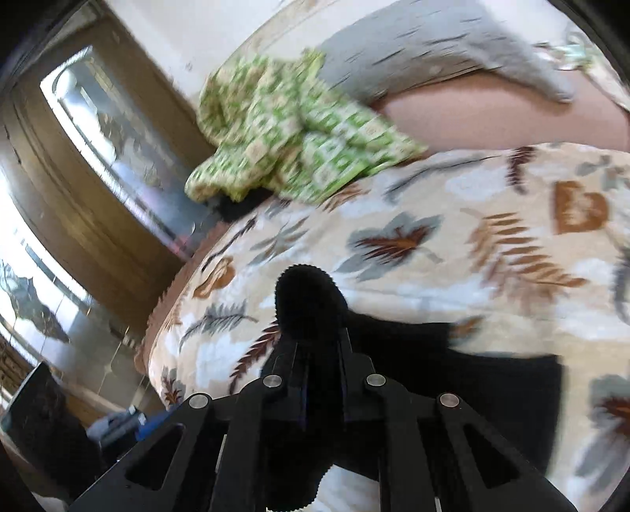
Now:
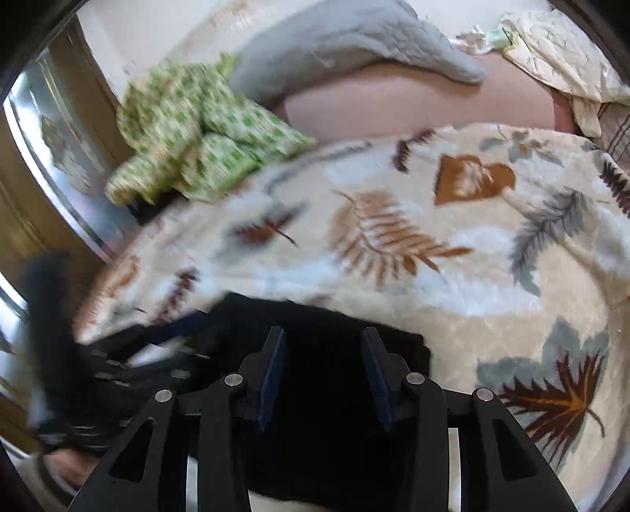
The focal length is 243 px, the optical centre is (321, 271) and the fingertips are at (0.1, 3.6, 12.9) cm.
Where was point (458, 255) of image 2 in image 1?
[578, 285]
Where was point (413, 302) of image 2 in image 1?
[552, 328]
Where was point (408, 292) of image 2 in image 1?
[548, 319]
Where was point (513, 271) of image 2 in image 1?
[615, 302]
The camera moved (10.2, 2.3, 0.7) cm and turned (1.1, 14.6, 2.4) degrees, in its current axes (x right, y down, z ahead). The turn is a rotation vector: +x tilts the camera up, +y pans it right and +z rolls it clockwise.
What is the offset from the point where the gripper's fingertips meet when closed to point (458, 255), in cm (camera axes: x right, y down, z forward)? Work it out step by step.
In image 1: (578, 285)
Lens distortion: too large to triangulate
Depth by eye ≈ 20.2 cm
Right of the camera ≈ 12.9 cm
Down from the camera ≈ -1.5 cm
Offset = (right, down, depth) - fingertips = (12.9, -1.5, 20.2) - (0.1, 3.6, 12.9) = (12.8, -5.1, 7.3) cm
Would closing now pinch that exact spot? no
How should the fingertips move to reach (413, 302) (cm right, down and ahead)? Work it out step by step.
In image 1: (552, 328)
Lens distortion: too large to triangulate
Depth by eye ≈ 18.5 cm
Right of the camera ≈ 7.4 cm
Down from the camera ≈ 2.5 cm
Offset = (right, down, depth) - fingertips = (7.4, 2.5, 18.5) - (0.1, 3.6, 12.9) = (7.3, -1.1, 5.6) cm
Would closing now pinch that exact spot? no
